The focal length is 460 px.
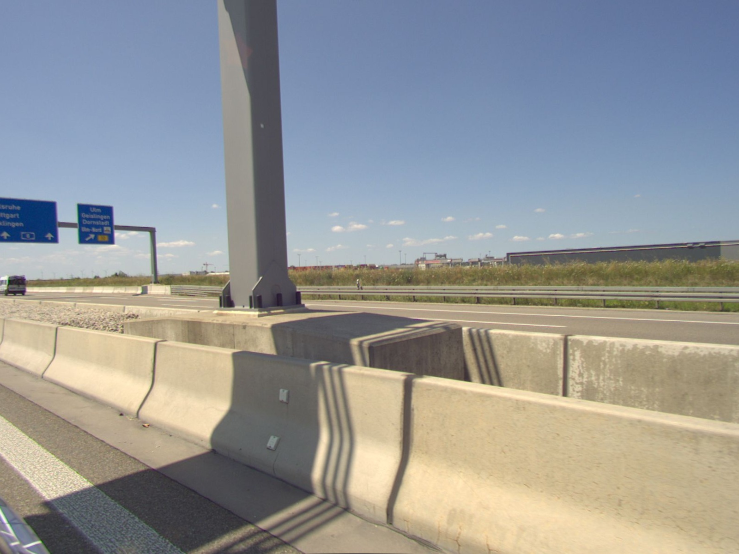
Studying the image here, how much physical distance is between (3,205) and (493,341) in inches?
2096

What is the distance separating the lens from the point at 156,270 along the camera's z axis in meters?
54.6

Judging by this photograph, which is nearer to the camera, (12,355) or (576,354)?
(576,354)

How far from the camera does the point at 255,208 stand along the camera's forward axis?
18.2 feet

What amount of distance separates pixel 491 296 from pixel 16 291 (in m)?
59.0

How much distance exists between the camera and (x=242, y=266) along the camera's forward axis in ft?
18.6

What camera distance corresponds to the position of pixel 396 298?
94.2ft

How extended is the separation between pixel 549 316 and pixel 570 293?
14.2 feet

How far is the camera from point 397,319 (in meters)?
5.01

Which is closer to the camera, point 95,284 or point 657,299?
point 657,299

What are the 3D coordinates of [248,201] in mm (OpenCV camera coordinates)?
(-1463, -886, 5546)

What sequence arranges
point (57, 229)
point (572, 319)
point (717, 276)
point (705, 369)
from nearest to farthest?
point (705, 369) → point (572, 319) → point (717, 276) → point (57, 229)

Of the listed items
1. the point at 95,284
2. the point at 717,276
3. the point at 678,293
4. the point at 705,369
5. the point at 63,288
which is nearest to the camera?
the point at 705,369

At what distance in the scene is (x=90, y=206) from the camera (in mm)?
49163

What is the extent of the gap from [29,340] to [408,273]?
77.2ft

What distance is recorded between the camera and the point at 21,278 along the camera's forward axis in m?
56.0

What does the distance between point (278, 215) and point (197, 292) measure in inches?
1564

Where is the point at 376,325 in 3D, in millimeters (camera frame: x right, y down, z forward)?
(66, 473, 4597)

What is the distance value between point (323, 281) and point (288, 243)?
3013cm

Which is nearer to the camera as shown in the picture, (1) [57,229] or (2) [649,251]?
(1) [57,229]

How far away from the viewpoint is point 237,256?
574cm

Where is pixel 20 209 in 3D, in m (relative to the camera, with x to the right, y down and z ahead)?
(-34.13, -6.40, 44.25)

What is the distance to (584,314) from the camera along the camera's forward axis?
56.7ft
